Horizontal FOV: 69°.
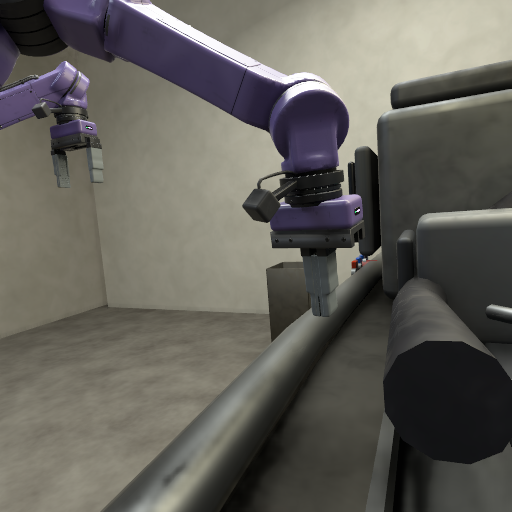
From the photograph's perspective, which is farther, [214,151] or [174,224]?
[174,224]

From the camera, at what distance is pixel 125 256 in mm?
4763

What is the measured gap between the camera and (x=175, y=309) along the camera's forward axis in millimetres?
4544

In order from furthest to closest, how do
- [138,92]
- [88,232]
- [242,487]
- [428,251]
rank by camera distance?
[88,232]
[138,92]
[428,251]
[242,487]

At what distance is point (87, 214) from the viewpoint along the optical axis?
4.916m

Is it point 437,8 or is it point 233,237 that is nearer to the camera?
point 437,8

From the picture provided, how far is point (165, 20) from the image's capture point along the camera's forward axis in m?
0.378

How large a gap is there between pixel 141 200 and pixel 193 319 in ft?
5.356

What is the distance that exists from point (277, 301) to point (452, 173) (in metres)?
1.901

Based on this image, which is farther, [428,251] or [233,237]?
[233,237]

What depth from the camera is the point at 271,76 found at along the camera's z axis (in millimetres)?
372

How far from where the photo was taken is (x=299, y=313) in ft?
8.273

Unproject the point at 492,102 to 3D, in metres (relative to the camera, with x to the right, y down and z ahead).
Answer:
(0.458, -0.297, 0.715)

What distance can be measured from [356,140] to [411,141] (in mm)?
2843

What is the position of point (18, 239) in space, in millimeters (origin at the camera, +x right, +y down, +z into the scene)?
(-2616, -182, 4071)

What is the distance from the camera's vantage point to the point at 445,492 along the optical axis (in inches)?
10.89

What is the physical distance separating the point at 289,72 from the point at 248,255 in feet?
6.171

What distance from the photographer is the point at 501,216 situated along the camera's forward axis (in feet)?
1.676

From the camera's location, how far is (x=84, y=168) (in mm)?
4891

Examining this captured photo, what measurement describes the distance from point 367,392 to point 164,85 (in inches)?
175.44

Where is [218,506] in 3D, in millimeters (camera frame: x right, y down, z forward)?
(-26, 175, 259)

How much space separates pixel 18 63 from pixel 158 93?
1.558m

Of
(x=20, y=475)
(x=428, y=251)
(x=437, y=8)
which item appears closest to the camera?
(x=428, y=251)
